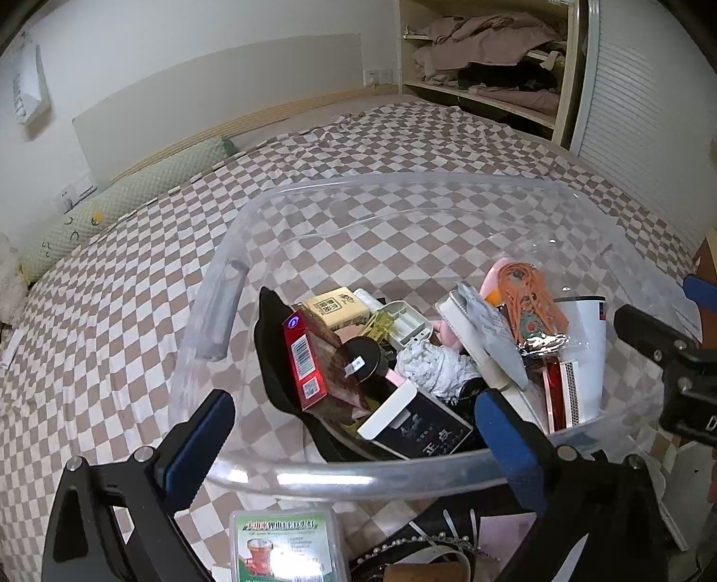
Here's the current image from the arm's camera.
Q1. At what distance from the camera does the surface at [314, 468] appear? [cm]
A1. approximately 10.5 cm

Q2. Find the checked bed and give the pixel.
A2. [120, 316]

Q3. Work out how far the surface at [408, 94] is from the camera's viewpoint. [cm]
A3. approximately 120.6 cm

